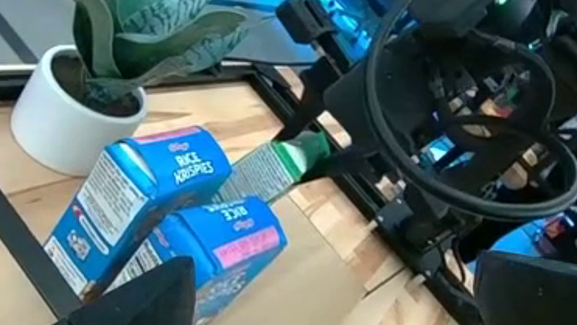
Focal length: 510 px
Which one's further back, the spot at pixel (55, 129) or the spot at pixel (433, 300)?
The spot at pixel (433, 300).
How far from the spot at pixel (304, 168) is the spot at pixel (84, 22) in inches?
7.9 inches.
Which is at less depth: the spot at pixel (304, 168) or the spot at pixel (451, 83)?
The spot at pixel (451, 83).
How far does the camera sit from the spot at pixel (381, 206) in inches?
31.9 inches.
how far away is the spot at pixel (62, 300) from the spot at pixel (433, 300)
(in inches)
26.2 inches.
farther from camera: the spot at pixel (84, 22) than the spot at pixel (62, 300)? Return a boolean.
True
